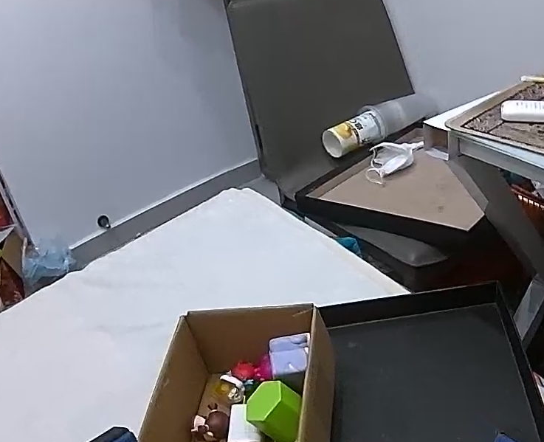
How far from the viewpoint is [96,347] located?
74.9cm

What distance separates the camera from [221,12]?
1.875 metres

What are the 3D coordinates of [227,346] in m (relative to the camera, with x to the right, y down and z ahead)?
(-0.051, 0.140, 0.606)

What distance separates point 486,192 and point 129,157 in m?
1.471

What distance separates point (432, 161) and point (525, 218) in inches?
13.99

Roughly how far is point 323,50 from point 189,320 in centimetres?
75.3

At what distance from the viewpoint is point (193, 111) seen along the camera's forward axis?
1.966 m

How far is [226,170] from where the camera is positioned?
6.943 feet

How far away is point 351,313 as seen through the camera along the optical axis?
656 millimetres

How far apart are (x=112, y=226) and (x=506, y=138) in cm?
161.9

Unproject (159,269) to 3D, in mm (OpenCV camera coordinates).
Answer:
(-184, 77, 885)

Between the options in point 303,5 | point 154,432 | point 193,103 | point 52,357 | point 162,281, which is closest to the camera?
point 154,432

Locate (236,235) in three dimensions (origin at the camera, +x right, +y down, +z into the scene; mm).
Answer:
(-59, 24, 917)

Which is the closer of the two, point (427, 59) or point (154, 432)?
point (154, 432)

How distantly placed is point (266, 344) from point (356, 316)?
127 mm

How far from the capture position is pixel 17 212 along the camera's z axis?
176.7 centimetres

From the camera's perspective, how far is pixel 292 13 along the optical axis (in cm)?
110.4

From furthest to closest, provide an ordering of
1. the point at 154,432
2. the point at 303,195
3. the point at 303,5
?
the point at 303,5
the point at 303,195
the point at 154,432

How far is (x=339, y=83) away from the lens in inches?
45.97

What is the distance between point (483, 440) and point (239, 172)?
1.738 m

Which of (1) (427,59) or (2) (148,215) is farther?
(2) (148,215)

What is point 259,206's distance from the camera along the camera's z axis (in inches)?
38.72
